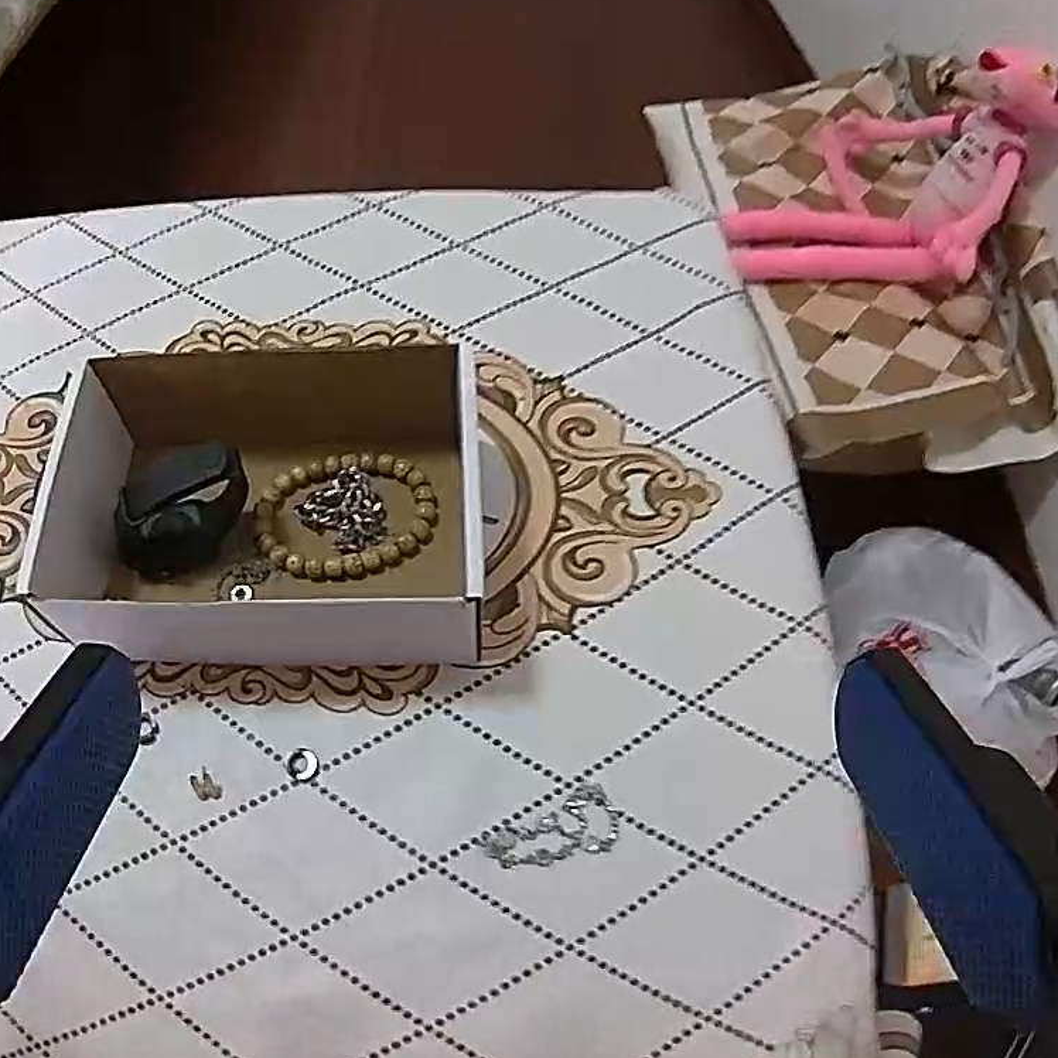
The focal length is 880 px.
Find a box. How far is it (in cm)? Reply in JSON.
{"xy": [292, 408], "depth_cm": 40.6}
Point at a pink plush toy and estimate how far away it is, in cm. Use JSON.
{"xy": [1006, 139], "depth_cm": 70.4}
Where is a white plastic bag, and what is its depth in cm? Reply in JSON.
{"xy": [920, 593], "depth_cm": 72.0}
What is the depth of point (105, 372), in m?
0.381
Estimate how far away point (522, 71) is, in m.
1.447
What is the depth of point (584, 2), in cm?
160.7
